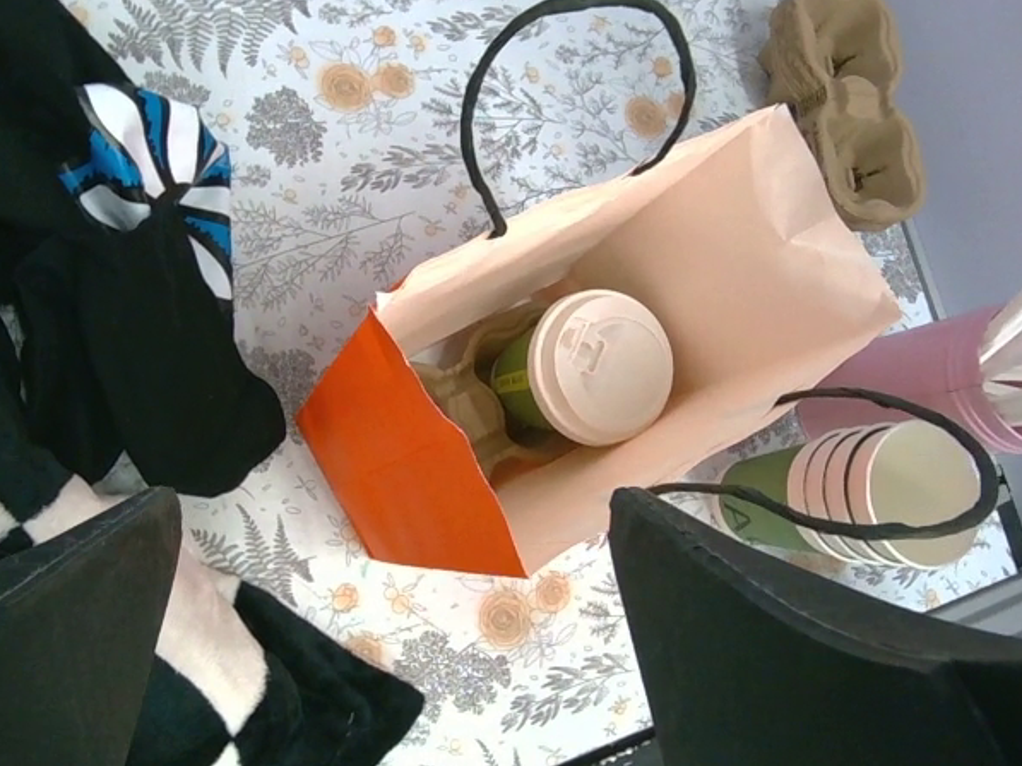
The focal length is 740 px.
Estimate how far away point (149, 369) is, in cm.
40.6
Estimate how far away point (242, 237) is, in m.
0.52
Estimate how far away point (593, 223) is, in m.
0.35
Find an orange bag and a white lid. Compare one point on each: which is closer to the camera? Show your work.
Orange bag: at (716, 237), depth ≈ 37.5 cm
White lid: at (600, 362), depth ≈ 41.8 cm
Compare the depths: 37.5 < 41.8
Closer to the camera: orange bag
